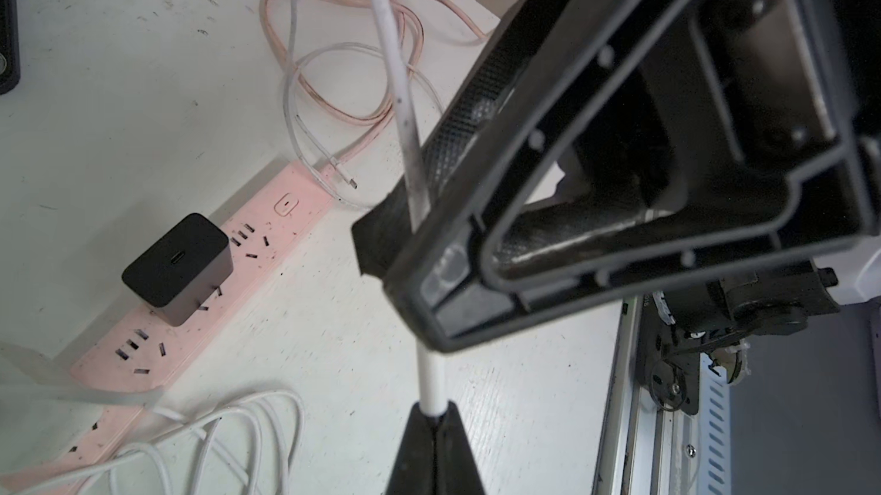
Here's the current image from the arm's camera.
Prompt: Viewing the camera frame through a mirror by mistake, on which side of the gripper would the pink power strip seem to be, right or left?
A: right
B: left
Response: A

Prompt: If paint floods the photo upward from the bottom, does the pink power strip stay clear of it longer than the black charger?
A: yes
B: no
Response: B

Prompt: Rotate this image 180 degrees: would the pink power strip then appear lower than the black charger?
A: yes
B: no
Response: B

